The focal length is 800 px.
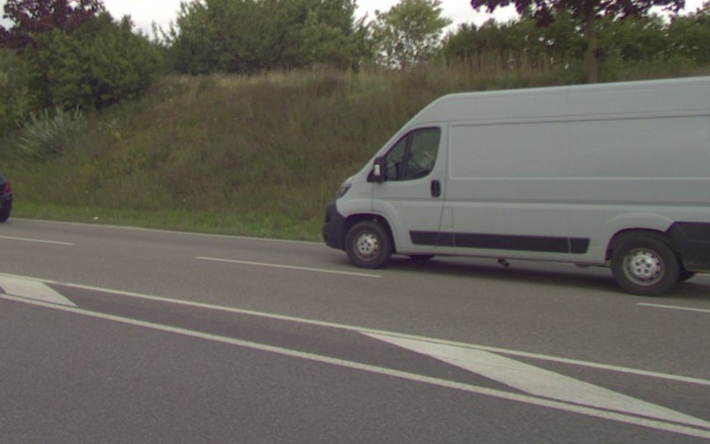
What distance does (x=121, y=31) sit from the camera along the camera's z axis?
30.5 metres

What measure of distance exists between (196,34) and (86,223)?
17229 millimetres

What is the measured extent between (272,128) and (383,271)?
1333cm

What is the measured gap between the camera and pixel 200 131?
1013 inches

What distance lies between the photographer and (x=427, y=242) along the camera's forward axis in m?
11.3

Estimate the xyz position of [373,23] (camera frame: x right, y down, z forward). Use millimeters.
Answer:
(691, -7392, 31229)

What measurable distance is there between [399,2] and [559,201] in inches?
889

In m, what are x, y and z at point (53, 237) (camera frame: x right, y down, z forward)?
(-5.98, 0.37, 15.40)

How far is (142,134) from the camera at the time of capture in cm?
2672

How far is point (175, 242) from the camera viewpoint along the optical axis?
1534 centimetres

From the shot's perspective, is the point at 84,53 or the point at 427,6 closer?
the point at 84,53

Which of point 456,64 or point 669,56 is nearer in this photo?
point 669,56

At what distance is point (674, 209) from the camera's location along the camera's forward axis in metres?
9.90

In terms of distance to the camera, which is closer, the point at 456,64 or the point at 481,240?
the point at 481,240

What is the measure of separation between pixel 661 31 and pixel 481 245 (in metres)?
18.4

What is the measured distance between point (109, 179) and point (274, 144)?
5676mm

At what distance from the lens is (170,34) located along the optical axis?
120 feet

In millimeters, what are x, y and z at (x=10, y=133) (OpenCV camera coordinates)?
(-13281, -3214, 29171)

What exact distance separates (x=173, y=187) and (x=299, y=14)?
15705 mm

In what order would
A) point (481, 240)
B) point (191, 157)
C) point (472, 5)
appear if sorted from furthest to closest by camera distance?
point (191, 157) → point (472, 5) → point (481, 240)

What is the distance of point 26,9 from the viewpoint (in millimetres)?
30336

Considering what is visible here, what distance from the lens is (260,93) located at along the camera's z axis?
26.9m

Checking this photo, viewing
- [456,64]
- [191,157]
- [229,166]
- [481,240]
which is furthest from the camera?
[456,64]
